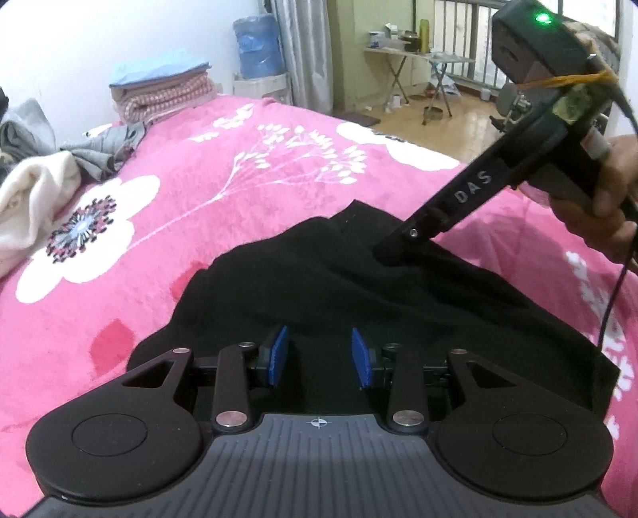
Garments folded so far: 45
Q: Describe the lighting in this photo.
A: bright indoor light
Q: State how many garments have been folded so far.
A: 45 garments
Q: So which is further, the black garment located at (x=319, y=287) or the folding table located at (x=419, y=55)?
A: The folding table sits farther back.
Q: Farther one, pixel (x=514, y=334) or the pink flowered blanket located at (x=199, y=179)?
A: The pink flowered blanket located at (x=199, y=179), by depth.
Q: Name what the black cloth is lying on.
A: the pink floral bed cover
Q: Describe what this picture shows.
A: A black gripper is in front of a dark cloth on a bed with a pink floral cover, while a hand on the right holds another black device, with folded laundry and a small table in the background.
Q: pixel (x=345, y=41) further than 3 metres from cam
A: No
